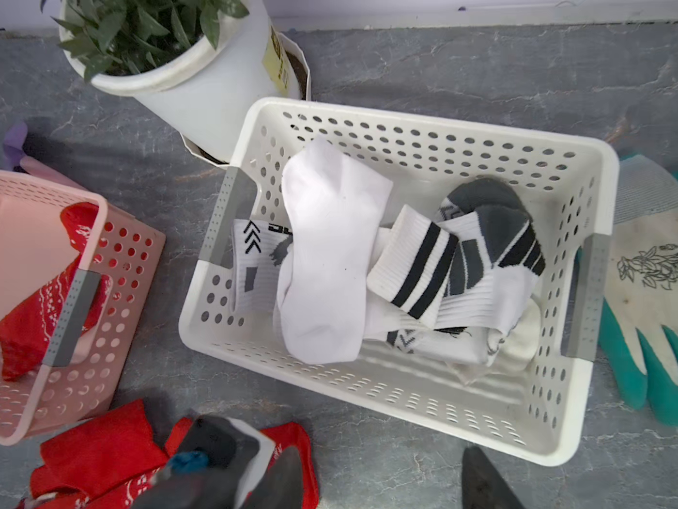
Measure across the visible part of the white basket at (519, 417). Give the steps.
Physical span ≈ 29.6 cm
Opposite edges: (219, 192), (600, 311)
Span in pixels = √((600 - 219)² + (311 - 192)²) = 399 px
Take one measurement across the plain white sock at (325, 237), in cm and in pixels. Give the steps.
Physical span ≈ 16.2 cm
Opposite edges: (302, 360), (342, 153)
Span in pixels = √((342 - 302)² + (360 - 153)²) = 211 px
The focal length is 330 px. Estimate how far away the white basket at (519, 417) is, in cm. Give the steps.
Distance = focal length × physical span / span in pixels = 330 × 29.6 / 399 = 24.5 cm
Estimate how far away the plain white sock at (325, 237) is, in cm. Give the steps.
Distance = focal length × physical span / span in pixels = 330 × 16.2 / 211 = 25.3 cm
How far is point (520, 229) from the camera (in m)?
0.251
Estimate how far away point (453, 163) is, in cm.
28.8
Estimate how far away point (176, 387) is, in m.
0.338
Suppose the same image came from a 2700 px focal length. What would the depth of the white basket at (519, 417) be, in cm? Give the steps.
Distance = focal length × physical span / span in pixels = 2700 × 29.6 / 399 = 200.3 cm
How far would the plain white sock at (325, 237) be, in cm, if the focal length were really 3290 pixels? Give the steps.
Distance = focal length × physical span / span in pixels = 3290 × 16.2 / 211 = 252.6 cm
